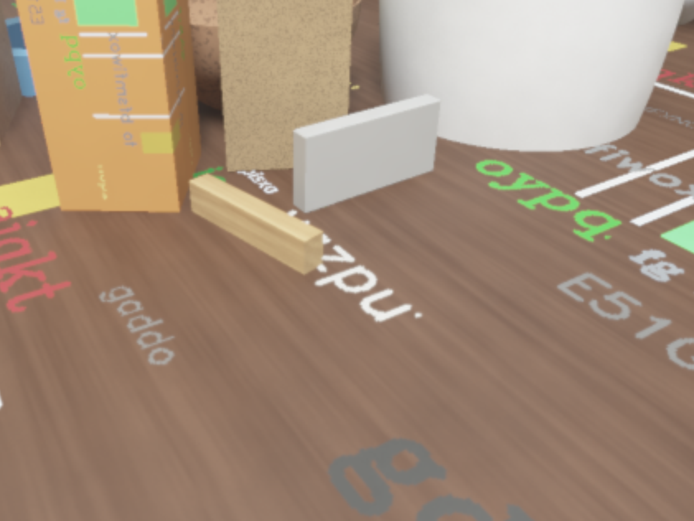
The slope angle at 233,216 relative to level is 89°.
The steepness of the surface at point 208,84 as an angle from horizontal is 53°.
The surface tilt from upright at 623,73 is 4°.
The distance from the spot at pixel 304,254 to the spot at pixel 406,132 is 87 mm.
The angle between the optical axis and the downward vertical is 56°.
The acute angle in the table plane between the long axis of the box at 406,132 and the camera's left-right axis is 37°.
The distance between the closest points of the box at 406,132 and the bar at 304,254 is 22 mm.
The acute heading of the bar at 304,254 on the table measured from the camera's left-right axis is 41°.
